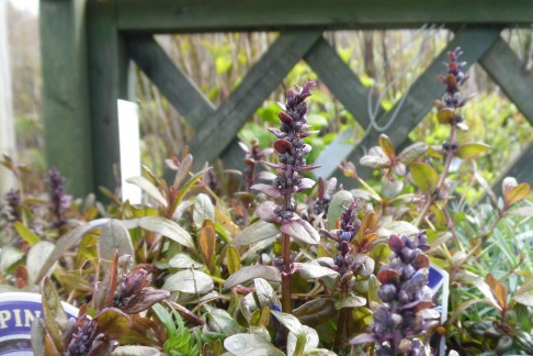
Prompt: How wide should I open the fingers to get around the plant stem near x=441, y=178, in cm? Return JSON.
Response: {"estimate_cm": 0.4}

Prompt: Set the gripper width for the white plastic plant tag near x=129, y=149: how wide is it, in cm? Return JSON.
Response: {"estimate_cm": 1.5}

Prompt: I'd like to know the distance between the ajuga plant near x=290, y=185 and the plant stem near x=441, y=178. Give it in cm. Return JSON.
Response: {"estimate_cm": 19.3}

